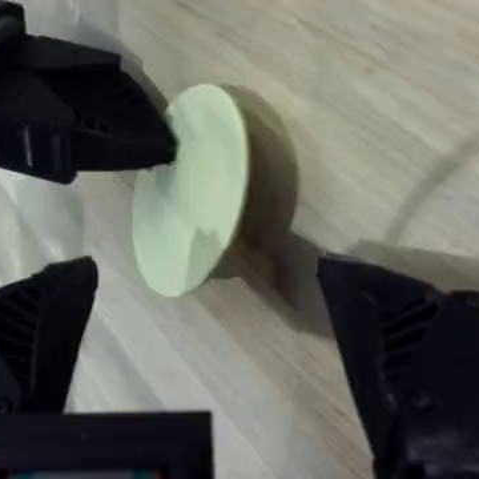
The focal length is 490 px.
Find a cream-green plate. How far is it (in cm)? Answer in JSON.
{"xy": [188, 192], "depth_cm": 27.3}
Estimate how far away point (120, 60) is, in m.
0.297
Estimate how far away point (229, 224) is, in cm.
22.9
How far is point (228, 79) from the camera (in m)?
0.262
